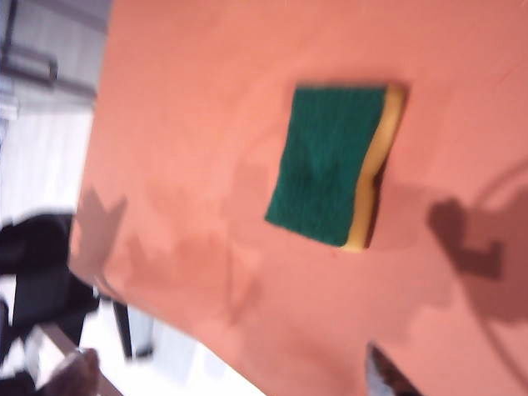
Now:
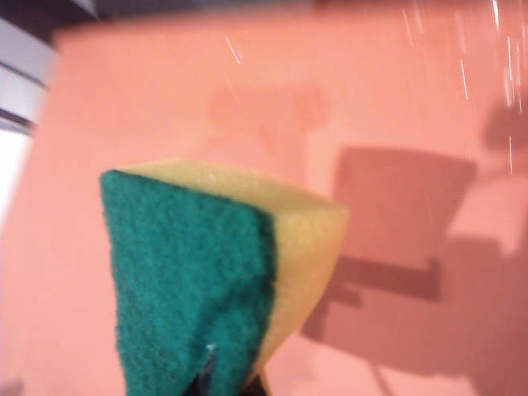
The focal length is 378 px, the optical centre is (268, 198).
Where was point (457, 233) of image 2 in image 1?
out of view
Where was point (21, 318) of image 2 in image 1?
[119, 159]
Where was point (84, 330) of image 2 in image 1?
[163, 145]
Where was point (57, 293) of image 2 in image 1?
[141, 129]
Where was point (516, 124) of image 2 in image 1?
out of view
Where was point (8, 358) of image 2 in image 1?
[115, 190]
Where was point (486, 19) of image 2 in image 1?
out of view
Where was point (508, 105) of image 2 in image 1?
out of view
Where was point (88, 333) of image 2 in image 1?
[167, 145]
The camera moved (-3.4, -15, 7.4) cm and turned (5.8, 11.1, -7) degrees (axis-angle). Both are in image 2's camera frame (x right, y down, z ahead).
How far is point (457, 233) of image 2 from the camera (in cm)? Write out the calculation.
Match in image 1: out of view, so can't triangulate
Depth: about 20.1 cm
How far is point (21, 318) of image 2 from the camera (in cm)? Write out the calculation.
Match in image 1: (119, 159)
Lens distortion: small
Without the rotation = (119, 159) rotated by (-5.8, -11.1, 7) degrees = (32, 171)
Shift in y = 171 - 318 = -147 px
Pixels from centre = 171 - 198 = -27 px
Depth = (focal length * move down - pixels from centre * move ahead) / shift = (378 * (-15) - (-27) * 7.4) / (-147) = (-5670 - (-199.8)) / (-147) = -5470.2 / (-147) = 37.2 cm
